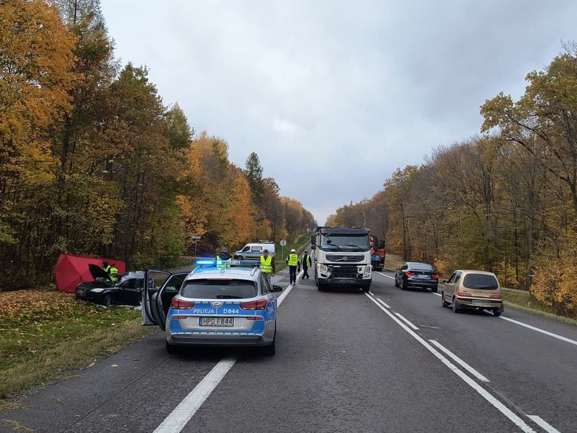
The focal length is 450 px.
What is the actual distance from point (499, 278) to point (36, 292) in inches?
1445

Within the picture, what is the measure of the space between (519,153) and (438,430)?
3160cm

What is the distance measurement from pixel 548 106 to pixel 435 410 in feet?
74.9

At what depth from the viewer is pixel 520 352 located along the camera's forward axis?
915cm

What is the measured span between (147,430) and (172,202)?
28.4m

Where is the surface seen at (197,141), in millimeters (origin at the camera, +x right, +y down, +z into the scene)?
(-12929, -10677, 65426)

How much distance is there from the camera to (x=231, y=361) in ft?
25.2

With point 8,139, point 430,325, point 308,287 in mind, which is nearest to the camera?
point 430,325

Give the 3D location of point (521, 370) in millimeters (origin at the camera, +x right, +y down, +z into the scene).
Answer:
(3922, 2589, 7555)

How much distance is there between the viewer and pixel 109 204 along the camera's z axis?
21730mm

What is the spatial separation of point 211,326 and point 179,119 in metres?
43.9

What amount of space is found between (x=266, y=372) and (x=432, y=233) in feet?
178

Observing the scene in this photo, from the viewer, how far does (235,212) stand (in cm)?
5886

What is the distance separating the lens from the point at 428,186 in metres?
53.2

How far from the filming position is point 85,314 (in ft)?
46.6

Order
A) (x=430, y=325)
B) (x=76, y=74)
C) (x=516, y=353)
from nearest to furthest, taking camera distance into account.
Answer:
(x=516, y=353) < (x=430, y=325) < (x=76, y=74)

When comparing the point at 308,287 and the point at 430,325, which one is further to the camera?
the point at 308,287

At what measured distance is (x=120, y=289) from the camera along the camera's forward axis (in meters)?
16.3

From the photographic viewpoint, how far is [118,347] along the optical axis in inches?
341

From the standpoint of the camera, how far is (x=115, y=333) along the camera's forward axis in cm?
981

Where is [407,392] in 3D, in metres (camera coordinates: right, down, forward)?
(1.58, 2.35, 6.02)

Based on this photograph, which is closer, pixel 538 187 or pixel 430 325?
pixel 430 325
